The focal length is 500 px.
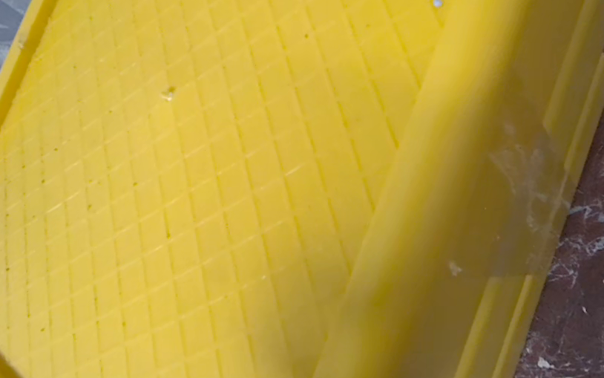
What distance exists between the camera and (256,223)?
12.9cm

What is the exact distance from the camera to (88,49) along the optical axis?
0.182m

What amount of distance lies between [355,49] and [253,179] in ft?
0.134

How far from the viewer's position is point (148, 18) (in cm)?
16.8

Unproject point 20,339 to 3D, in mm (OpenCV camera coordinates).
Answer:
(-87, 43, 171)

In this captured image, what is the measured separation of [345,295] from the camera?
10.9cm

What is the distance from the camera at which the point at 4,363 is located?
172 millimetres

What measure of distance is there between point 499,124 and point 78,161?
0.441ft

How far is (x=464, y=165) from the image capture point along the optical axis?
0.341 feet

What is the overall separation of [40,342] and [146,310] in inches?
1.76

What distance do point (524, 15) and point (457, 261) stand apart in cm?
5.4

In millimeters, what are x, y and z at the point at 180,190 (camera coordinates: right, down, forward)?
(-34, 0, 146)

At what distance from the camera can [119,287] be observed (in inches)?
5.97

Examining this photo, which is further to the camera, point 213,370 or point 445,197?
point 213,370

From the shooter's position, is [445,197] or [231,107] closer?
[445,197]

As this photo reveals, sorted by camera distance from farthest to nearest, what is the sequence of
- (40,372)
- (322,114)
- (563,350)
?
1. (563,350)
2. (40,372)
3. (322,114)

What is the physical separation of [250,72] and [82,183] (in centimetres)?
7.0

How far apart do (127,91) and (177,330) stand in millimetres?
74

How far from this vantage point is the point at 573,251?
283mm

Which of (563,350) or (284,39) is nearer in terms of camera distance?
(284,39)

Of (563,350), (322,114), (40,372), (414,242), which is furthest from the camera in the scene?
(563,350)

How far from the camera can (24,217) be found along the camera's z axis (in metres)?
0.183

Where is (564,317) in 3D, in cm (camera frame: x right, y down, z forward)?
(15.1, 6.7, 28.1)
